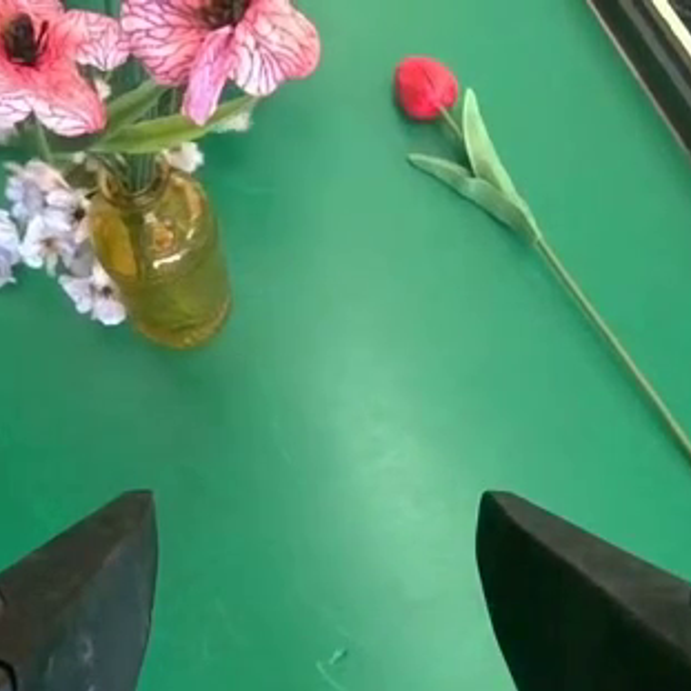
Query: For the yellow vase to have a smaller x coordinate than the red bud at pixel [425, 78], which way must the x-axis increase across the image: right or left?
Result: right
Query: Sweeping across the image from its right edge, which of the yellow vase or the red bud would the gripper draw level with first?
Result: the red bud
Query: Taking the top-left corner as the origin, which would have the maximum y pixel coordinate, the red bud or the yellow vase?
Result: the yellow vase
